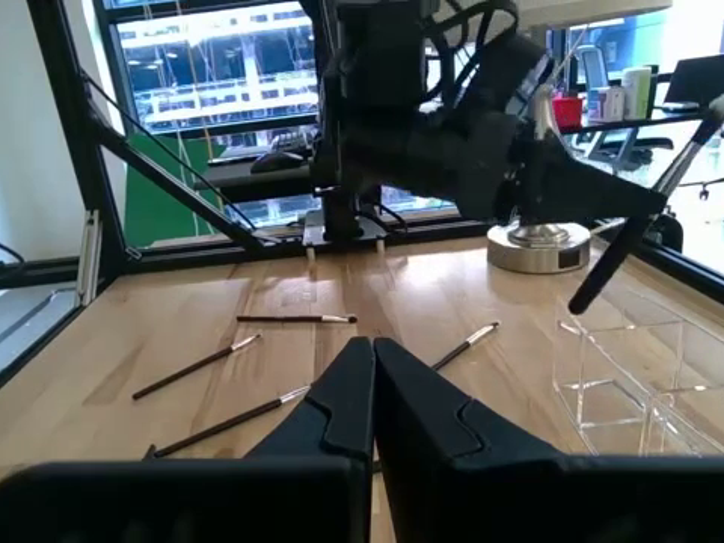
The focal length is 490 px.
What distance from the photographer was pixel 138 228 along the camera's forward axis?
171.5 cm

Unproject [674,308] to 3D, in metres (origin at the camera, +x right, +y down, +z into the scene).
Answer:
(0.310, 0.037, 0.502)

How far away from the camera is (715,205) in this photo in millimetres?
3490

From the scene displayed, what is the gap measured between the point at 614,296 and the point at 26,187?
3397 millimetres

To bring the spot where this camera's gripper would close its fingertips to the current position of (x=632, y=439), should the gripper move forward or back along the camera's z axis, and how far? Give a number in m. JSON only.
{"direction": "forward", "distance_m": 0.228}

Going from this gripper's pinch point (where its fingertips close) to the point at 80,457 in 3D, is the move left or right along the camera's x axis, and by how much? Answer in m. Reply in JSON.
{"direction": "left", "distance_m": 0.219}

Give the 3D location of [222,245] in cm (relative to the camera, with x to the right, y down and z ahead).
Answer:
(-22.8, -4.3, 78.4)

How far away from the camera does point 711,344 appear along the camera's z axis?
0.437m

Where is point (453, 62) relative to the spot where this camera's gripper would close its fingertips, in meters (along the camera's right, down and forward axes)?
(0.057, -0.158, 0.221)

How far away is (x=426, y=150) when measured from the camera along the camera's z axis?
1.058 feet

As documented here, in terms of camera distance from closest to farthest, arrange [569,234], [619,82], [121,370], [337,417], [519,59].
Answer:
[337,417] < [519,59] < [121,370] < [569,234] < [619,82]

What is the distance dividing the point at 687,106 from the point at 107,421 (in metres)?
2.921

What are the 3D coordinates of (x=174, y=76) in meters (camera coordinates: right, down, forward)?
(-1.290, -1.339, 3.270)

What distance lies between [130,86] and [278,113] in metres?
1.033

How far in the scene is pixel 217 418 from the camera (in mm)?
392

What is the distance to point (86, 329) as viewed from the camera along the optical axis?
0.572 metres

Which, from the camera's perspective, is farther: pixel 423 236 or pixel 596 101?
pixel 596 101

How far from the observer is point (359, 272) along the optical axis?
0.672 m

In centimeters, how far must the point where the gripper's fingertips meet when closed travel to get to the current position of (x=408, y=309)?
44.3

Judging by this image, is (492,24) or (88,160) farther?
(88,160)

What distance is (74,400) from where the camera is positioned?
43.1cm

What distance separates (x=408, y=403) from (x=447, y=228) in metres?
0.708

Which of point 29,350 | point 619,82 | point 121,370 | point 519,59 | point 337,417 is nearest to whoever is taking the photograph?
point 337,417

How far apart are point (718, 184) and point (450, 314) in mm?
3927

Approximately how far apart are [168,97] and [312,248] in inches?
121.94

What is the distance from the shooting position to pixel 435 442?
0.064 meters

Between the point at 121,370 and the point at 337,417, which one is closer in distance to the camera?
the point at 337,417
